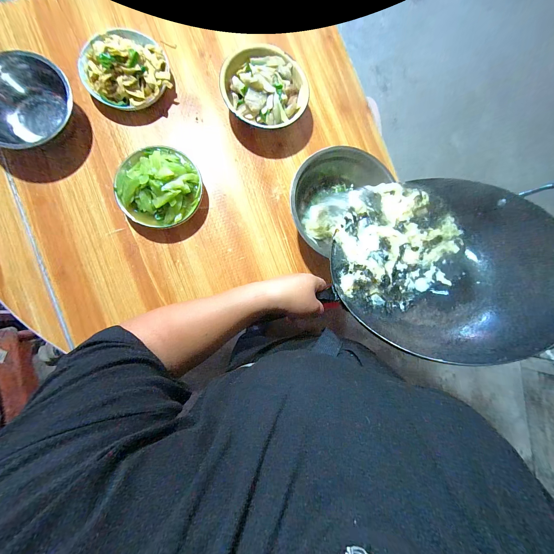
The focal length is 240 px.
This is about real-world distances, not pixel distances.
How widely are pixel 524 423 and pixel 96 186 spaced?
7.251 ft

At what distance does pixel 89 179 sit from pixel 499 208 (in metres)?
0.813

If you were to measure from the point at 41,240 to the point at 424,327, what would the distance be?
0.779m

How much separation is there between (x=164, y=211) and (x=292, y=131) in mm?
360

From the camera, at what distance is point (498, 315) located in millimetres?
388

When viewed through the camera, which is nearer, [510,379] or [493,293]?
[493,293]

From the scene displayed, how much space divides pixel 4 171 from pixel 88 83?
0.861ft

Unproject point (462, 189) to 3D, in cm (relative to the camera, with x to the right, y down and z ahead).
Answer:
(34.7, -16.5, 45.6)

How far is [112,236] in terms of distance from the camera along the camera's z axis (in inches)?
20.72

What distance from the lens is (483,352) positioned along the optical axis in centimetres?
34.9

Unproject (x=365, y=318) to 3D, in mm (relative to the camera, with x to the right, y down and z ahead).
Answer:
(159, 74, 435)

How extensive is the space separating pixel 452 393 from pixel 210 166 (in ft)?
5.385

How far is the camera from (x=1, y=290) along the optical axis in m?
0.506

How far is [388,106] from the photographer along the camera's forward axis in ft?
4.862

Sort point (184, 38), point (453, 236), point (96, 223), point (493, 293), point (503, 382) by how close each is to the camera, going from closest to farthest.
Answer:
point (493, 293), point (453, 236), point (96, 223), point (184, 38), point (503, 382)

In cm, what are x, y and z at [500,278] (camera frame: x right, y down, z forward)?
(38.2, 0.3, 41.5)

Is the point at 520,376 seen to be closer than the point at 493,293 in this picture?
No

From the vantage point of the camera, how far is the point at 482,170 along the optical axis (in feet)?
4.830

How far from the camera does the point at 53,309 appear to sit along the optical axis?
19.98 inches

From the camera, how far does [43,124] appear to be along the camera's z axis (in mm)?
543

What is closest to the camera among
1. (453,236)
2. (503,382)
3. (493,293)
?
(493,293)

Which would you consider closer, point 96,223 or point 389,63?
point 96,223

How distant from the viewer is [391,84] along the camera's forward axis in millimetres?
1441
